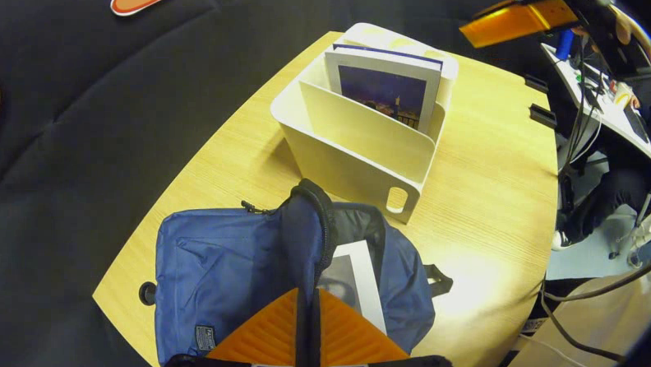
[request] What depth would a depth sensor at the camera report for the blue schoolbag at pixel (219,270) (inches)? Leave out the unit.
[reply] 12.4
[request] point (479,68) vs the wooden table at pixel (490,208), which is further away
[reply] point (479,68)
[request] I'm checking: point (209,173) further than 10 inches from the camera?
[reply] yes
